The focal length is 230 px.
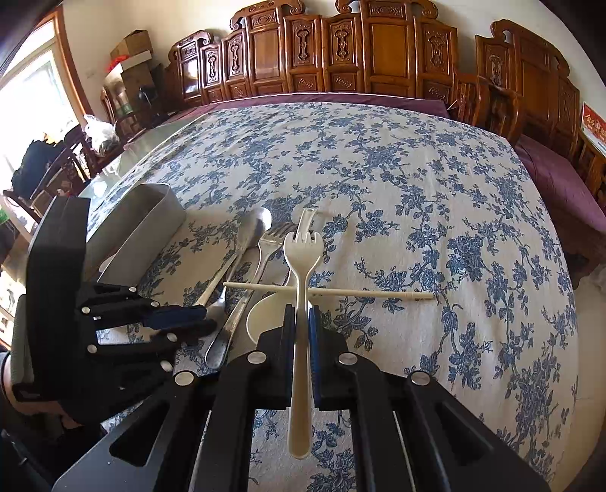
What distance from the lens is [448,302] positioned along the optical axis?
0.596ft

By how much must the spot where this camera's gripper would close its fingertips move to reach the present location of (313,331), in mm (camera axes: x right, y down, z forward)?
(4, -3, -30)

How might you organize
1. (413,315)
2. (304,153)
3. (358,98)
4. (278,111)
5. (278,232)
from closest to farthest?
(413,315) → (278,232) → (304,153) → (278,111) → (358,98)

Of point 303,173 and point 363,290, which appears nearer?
point 363,290

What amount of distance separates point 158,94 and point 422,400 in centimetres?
223.9

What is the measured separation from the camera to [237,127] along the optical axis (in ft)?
1.702

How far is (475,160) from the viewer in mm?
313

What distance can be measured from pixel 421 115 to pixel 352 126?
0.695ft

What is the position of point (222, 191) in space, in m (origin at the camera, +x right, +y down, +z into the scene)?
(-0.122, -0.099, 0.337)

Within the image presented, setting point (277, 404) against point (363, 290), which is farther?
point (363, 290)

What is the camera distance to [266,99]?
105.3 centimetres

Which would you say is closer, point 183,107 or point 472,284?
point 472,284

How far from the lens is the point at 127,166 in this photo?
0.569 metres

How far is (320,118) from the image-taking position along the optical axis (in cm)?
47.0

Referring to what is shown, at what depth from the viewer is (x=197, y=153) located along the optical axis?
0.459 m

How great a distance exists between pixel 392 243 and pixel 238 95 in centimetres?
154.6

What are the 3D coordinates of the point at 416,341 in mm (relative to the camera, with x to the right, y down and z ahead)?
(95, 71, 168)

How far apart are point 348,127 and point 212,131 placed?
37.2 centimetres

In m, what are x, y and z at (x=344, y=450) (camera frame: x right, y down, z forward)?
(0.031, 0.143, 0.125)

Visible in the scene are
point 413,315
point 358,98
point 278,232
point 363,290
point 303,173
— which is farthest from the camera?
point 358,98

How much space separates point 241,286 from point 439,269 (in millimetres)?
198

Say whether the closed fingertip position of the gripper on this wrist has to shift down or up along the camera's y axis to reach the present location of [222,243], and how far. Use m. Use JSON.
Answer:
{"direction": "up", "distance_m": 0.051}

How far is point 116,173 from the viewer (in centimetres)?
56.2

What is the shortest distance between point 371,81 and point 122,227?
121.7 centimetres

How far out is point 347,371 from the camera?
74 millimetres

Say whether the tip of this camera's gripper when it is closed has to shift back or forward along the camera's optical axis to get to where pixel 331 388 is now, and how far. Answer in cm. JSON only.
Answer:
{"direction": "back", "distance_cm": 6.0}

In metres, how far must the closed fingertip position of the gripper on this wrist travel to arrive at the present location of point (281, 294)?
0.073
